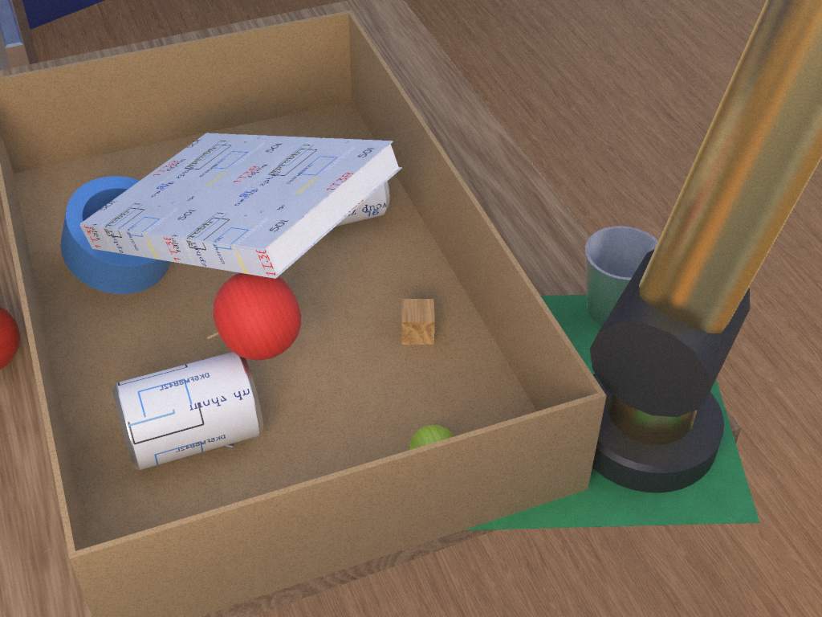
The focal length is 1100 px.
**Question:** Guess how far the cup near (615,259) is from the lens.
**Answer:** 105.6 cm

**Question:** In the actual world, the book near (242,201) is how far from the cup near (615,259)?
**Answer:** 36.4 cm

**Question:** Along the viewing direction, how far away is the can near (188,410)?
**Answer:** 88.2 cm

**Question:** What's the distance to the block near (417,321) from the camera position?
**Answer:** 100.6 cm

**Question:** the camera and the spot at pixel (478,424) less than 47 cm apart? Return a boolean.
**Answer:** false

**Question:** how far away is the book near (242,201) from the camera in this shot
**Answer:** 92.9 cm

